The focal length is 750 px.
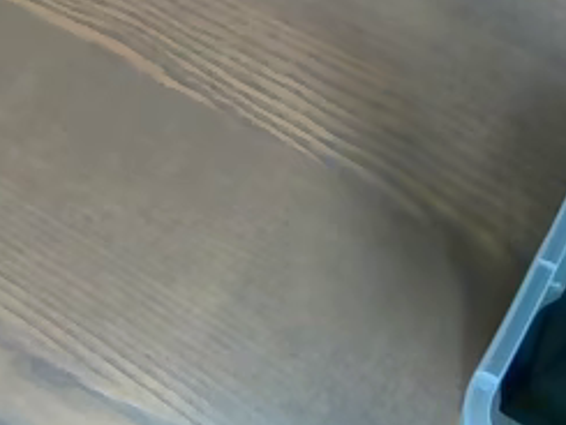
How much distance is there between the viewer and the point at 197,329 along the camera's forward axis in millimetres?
457

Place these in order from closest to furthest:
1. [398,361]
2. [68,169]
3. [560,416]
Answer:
[560,416] → [398,361] → [68,169]

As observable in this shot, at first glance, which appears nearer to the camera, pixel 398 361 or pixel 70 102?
pixel 398 361

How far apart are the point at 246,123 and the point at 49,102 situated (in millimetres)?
134

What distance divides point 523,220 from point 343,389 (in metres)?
0.15

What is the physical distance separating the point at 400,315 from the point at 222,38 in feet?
0.74

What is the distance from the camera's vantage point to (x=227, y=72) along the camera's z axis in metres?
0.51

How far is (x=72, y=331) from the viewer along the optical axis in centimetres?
45.9

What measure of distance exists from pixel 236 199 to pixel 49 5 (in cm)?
20.2

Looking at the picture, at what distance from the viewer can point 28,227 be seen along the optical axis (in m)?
0.48

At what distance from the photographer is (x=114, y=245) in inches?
18.67

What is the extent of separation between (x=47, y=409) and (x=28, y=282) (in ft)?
0.26

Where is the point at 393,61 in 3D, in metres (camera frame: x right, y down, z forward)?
(0.076, -0.104, 0.509)

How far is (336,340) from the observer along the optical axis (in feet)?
1.48

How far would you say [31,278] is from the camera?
47.0cm

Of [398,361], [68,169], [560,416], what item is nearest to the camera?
[560,416]

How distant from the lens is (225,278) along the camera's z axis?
46.6 centimetres

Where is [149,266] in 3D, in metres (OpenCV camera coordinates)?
(-0.083, 0.033, 0.469)

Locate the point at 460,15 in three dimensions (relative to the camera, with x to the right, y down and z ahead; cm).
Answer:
(12.5, -13.9, 51.9)

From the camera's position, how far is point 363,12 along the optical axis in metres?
0.52

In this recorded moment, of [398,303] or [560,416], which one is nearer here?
[560,416]

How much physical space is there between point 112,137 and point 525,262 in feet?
0.91
